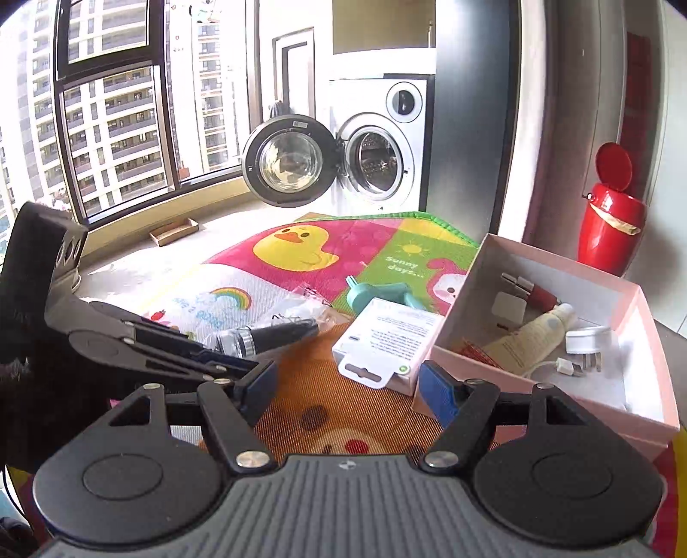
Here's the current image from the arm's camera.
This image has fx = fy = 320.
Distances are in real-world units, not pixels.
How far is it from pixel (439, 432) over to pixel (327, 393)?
9.1cm
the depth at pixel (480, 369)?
17.6cm
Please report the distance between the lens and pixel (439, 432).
20.9cm
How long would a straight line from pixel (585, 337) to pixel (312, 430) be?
25.1cm
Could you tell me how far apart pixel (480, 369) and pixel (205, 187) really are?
217.0cm
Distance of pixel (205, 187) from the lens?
193.0cm
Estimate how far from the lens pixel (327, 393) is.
24.2cm
